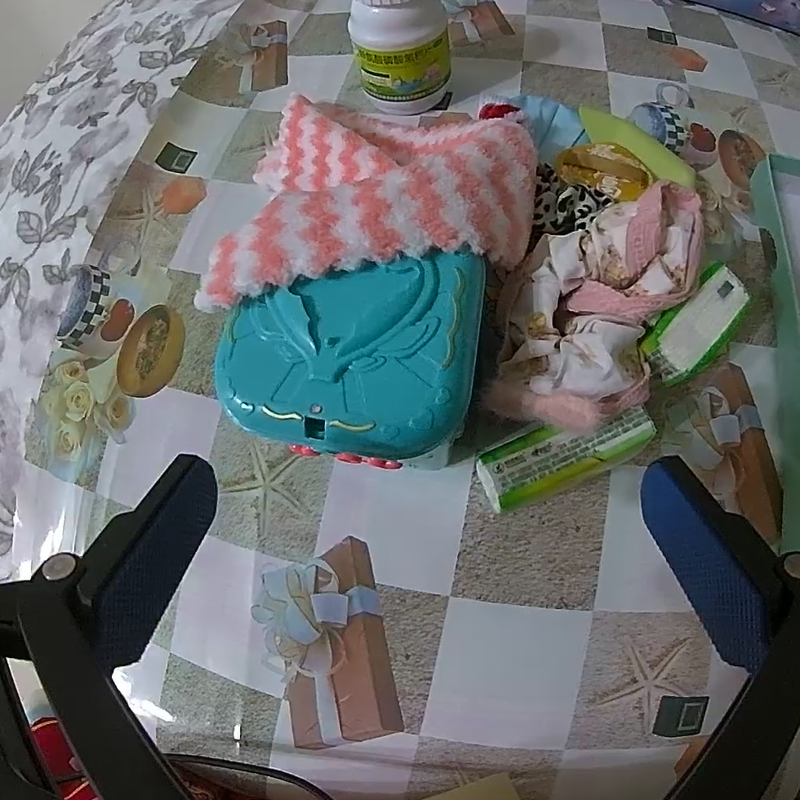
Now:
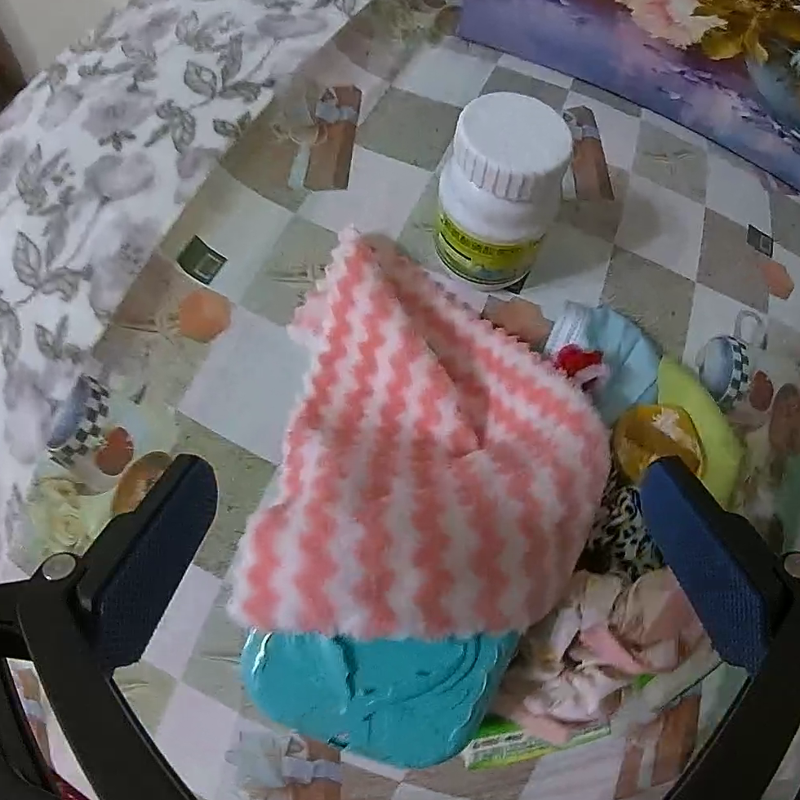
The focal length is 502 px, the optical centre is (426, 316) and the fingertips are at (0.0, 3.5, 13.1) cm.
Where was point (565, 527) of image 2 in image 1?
[499, 177]
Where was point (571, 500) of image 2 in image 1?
[498, 157]
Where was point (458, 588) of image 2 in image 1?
[396, 209]
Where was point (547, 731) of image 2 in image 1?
[568, 411]
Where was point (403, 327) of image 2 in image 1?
[344, 133]
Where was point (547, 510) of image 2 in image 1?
[473, 159]
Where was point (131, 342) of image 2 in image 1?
[123, 230]
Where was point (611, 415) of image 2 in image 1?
[547, 155]
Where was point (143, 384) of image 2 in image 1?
[137, 260]
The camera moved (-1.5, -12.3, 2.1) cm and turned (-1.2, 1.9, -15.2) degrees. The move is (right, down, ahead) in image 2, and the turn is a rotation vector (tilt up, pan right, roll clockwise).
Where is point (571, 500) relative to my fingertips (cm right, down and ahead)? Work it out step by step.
Match in image 1: (498, 157)
Lens distortion: large, but it mostly cancels out here
With the camera's turn undone = (498, 157) rotated by (1.2, -1.9, 15.2) degrees = (522, 169)
Shift in y = 169 - 500 = -331 px
Pixels from centre = 169 - 316 = -147 px
Depth = (focal length × move down - pixels from centre × move ahead) / shift = (502 × (-12.3) - (-147) × 2.1) / (-331) = (-6174.6 - (-308.7)) / (-331) = -5865.9 / (-331) = 17.7 cm
Right of the camera ≈ 5.5 cm
Down from the camera ≈ 7.0 cm
From the fingertips = (right, down, depth) - fingertips = (5.5, 7.0, 17.7) - (0.0, 3.5, 13.1) = (5.5, 3.5, 4.6) cm
Between the fingers? no
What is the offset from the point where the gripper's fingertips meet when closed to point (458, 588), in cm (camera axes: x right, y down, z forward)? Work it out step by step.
Match in image 1: (396, 209)
Lens distortion: too large to triangulate
Depth by eye ≈ 13.7 cm
Right of the camera ≈ 1.0 cm
Down from the camera ≈ 8.3 cm
From the fingertips = (right, down, depth) - fingertips = (1.0, 8.3, 13.7) - (0.0, 3.5, 13.1) = (1.0, 4.8, 0.6) cm
Between the fingers? no
